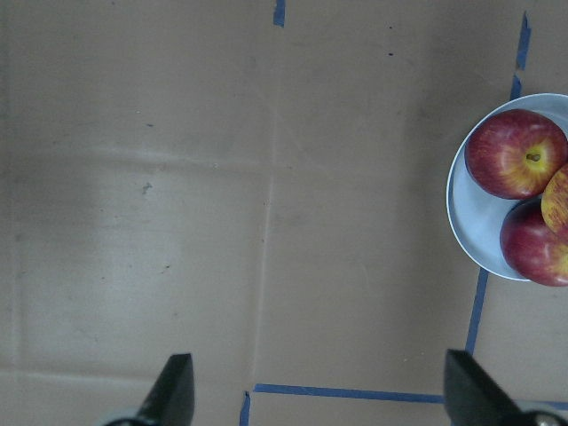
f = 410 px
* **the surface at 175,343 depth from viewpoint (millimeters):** 434
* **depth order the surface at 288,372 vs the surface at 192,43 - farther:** surface at 288,372
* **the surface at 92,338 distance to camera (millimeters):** 429
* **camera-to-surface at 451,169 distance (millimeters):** 392
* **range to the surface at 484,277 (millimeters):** 430
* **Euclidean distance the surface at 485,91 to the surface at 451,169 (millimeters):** 83
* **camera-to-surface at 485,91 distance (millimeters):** 396
